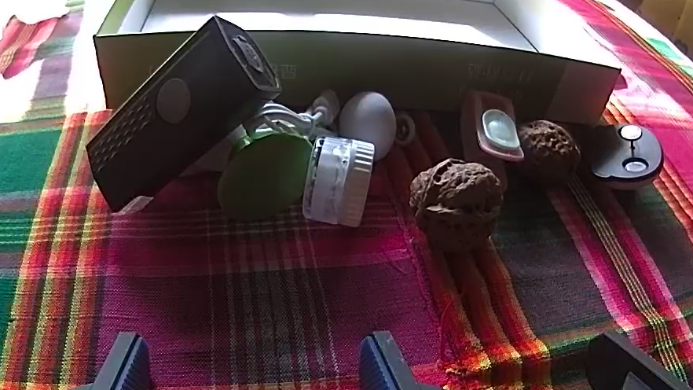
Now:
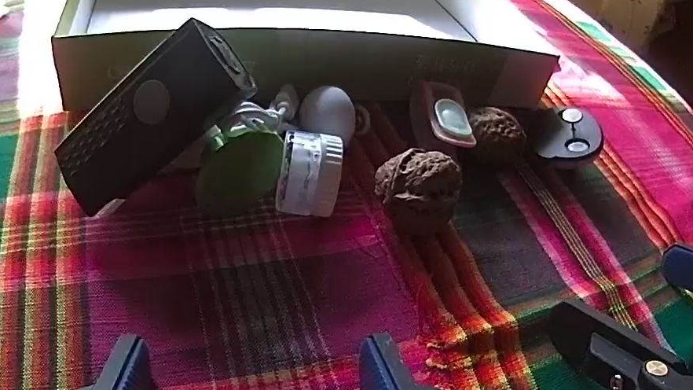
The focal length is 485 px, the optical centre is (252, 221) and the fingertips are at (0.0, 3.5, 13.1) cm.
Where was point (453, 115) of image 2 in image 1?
[501, 127]
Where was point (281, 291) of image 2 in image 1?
[298, 300]
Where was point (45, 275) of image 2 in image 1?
[67, 266]
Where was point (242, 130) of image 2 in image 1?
[266, 132]
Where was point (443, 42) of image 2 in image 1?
[496, 50]
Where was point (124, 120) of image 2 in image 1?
[148, 118]
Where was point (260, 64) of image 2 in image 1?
[304, 67]
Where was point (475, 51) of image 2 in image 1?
[531, 60]
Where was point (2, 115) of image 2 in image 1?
[49, 111]
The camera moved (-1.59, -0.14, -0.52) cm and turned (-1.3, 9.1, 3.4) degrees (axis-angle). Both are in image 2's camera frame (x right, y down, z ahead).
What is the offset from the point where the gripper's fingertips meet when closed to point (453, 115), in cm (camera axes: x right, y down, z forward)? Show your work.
Match in image 1: (501, 127)
Lens distortion: too large to triangulate
Estimated depth ~ 17.6 cm
Right of the camera ~ 7.9 cm
Down from the camera ~ -4.2 cm
Offset = (right, down, depth) - fingertips = (7.9, -4.2, 17.6) - (0.0, 3.5, 13.1) = (7.9, -7.7, 4.5) cm
Between the fingers? no
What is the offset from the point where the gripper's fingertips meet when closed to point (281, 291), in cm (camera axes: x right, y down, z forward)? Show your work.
Match in image 1: (298, 300)
Lens distortion: small
Without the rotation = (298, 300) rotated by (1.3, -9.1, -3.4) degrees = (225, 288)
Parallax in x = 225 - 281 = -56 px
Pixels from centre = 225 - 252 = -27 px
Depth = (focal length * move right - pixels from centre * move ahead) / parallax = (485 * (-1.59) - (-27) * (-0.52)) / (-56) = (-771.15 - 14.04) / (-56) = -785.19 / (-56) = 14.0 cm
Right of the camera = (x - centre x) * depth / focal length = (281 - 252) * 14.0 / 485 = 0.8 cm
Down from the camera = (y - centre y) * depth / focal length = (291 - 221) * 14.0 / 485 = 2.0 cm
Offset = (right, down, depth) - fingertips = (0.8, 2.0, 14.0) - (0.0, 3.5, 13.1) = (0.8, -1.5, 0.9) cm
Between the fingers? maybe
